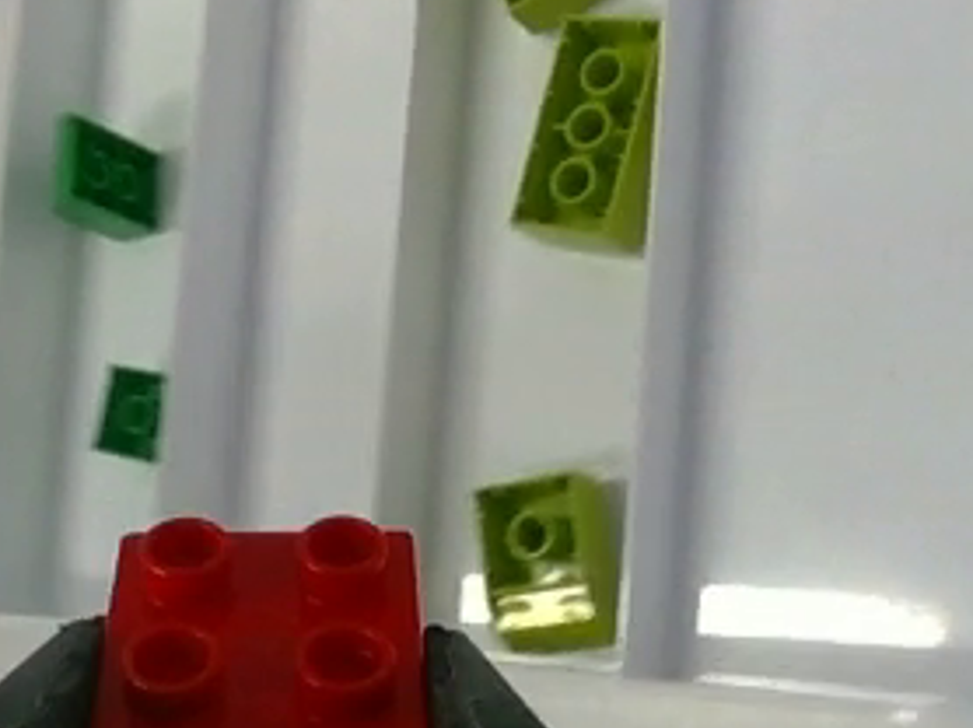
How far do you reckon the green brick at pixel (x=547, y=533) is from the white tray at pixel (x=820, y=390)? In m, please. Roughly 0.083 m.
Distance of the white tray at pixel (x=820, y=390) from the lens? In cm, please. Roughly 36.9 cm.
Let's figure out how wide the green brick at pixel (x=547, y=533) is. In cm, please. Roughly 3.6 cm.
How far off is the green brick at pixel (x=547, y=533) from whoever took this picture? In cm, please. Roughly 38.5 cm.
